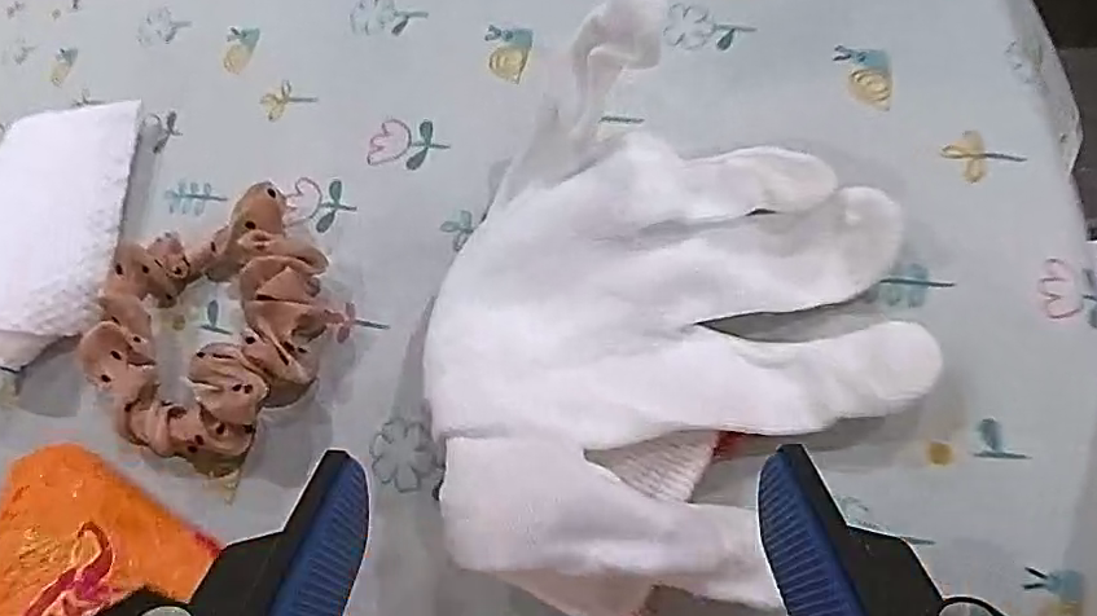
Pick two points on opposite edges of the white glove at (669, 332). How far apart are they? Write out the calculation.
Real span ≈ 8.6 cm
Endpoints: (479, 229), (834, 422)
Span in pixels = √((834 − 479)² + (422 − 229)²) = 404 px
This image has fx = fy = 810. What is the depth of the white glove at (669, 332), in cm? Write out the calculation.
Depth = focal length × real span ÷ span in pixels = 810 × 8.6 ÷ 404 = 17.2 cm
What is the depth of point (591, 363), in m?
0.15
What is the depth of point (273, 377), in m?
0.18
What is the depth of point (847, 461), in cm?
15.6
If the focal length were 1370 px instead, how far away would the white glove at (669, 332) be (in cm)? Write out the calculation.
Depth = focal length × real span ÷ span in pixels = 1370 × 8.6 ÷ 404 = 29.2 cm
